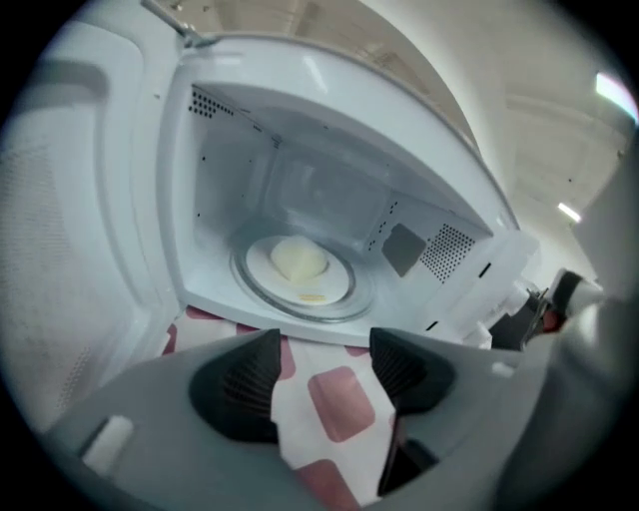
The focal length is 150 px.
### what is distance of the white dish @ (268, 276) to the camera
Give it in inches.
7.0 in.

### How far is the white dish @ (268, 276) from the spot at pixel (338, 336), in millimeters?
118 mm.

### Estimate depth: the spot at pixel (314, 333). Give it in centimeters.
17.3 cm.

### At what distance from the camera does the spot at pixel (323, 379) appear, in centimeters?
15.4 cm.

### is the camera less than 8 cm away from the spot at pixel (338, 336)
No.

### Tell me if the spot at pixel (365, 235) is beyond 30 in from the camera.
No.

